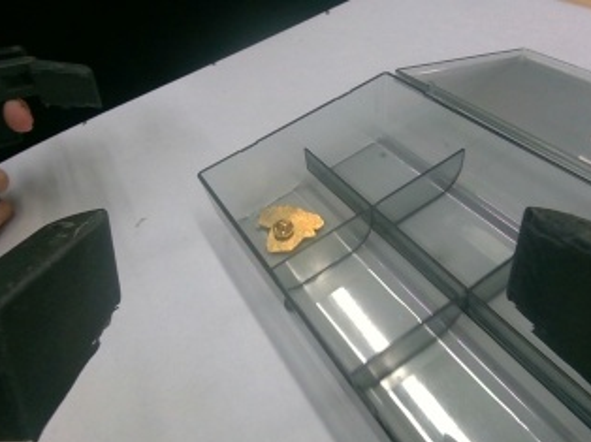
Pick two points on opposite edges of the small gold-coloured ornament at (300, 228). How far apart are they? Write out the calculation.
Real span ~ 2.9 cm
Edges: (266, 228), (319, 228)
Apparent span = 319 - 266 = 53 px
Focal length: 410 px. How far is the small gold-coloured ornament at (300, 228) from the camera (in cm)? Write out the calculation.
Depth = focal length * real span / apparent span = 410 * 2.9 / 53 = 22.4 cm
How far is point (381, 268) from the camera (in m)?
0.200
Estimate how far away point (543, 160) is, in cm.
17.3
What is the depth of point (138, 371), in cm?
19.3
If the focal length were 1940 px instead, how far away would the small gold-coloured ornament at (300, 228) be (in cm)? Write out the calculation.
Depth = focal length * real span / apparent span = 1940 * 2.9 / 53 = 106.2 cm
